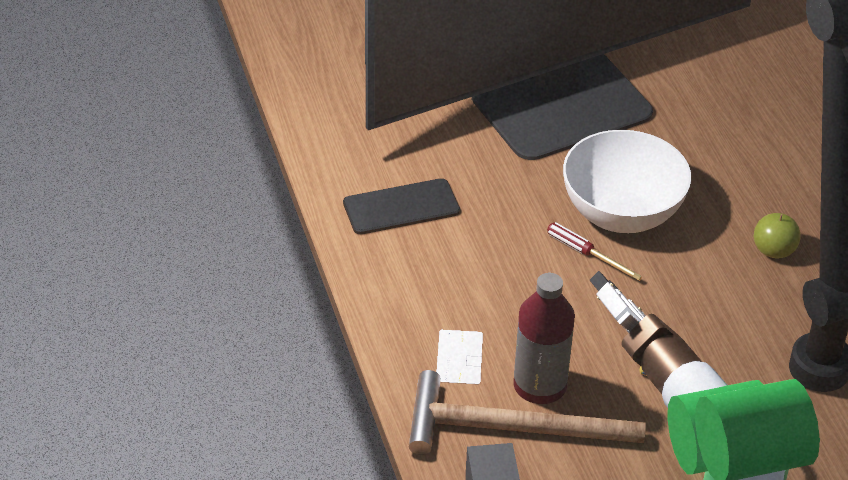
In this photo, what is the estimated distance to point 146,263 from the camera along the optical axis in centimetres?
334.3

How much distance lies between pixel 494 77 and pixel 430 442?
58.5 centimetres

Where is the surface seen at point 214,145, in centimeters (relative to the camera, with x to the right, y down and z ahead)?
(-40.1, -18.1, 357.1)

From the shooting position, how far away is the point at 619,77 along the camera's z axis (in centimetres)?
267.8

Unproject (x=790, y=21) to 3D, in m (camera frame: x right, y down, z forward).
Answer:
(0.549, -0.327, 2.795)

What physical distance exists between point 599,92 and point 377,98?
1.214 feet

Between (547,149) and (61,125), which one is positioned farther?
(61,125)

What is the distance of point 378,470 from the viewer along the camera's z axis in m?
3.02

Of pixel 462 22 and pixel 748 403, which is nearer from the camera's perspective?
pixel 748 403

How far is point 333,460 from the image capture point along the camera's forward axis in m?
3.03

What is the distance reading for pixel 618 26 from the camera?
2.59m

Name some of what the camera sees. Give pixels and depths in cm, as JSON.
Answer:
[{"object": "hammer", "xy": [506, 419], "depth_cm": 220.5}, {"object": "card", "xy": [459, 356], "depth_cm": 230.4}]

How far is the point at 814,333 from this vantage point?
7.344ft

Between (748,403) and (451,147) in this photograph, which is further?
(451,147)

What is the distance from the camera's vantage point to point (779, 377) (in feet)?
7.51

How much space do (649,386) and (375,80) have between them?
1.759ft

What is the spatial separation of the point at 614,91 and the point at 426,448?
2.325 ft

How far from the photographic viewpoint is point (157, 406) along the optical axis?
3107 mm
